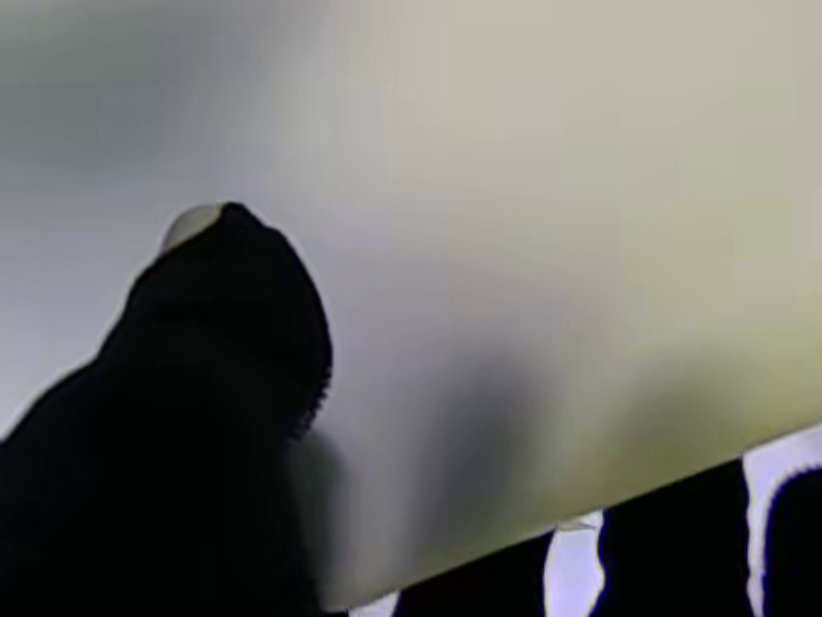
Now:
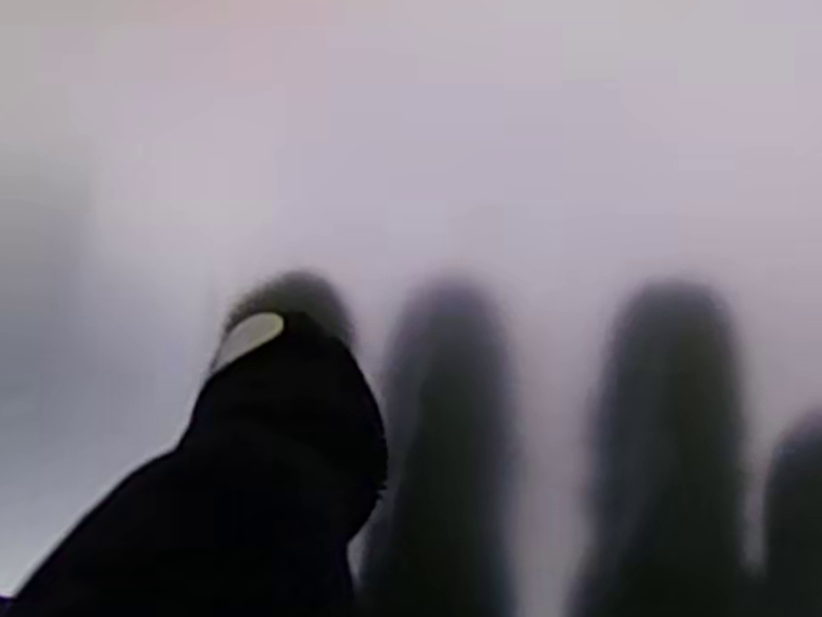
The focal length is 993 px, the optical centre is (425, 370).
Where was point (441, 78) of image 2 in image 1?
[755, 36]
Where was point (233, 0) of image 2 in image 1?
out of view
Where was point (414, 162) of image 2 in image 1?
[706, 111]
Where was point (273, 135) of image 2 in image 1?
[577, 57]
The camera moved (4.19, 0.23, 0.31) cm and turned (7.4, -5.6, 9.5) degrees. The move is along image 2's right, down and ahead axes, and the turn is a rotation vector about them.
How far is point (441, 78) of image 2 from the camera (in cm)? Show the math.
Same point in image 1: (755, 36)
Lens distortion: small
With the camera's turn undone = (755, 36) rotated by (-7.4, 5.6, -9.5) degrees = (801, 107)
Parallax in x = 801 − 441 = 360 px
Pixels from centre = 801 − 425 = 376 px
Depth = (focal length × move right − pixels from centre × move ahead) / parallax = (993 × 4.19 − 376 × 0.31) / 360 = (4160.67 − 116.56) / 360 = 4044.11 / 360 = 11.2 cm
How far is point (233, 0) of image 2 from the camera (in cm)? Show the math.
Same point in image 1: out of view, so can't triangulate
Depth by eye ≈ 11.1 cm
